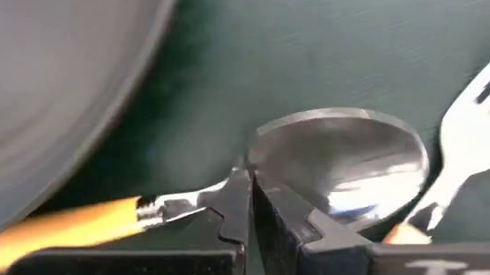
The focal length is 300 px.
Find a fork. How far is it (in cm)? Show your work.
Position in the image: (471, 128)
Opposite edges: (440, 127), (488, 169)
Span in the image = sqrt((488 - 440)^2 + (169 - 127)^2) = 64 px
True span ≈ 2.2 cm
Distance = focal length * true span / span in the image = 300 * 2.2 / 64 = 10.3 cm
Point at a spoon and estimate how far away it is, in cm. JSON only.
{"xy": [339, 169], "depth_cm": 10.8}
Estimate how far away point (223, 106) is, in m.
0.123
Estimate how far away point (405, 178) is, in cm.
10.5
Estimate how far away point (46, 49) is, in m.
0.134
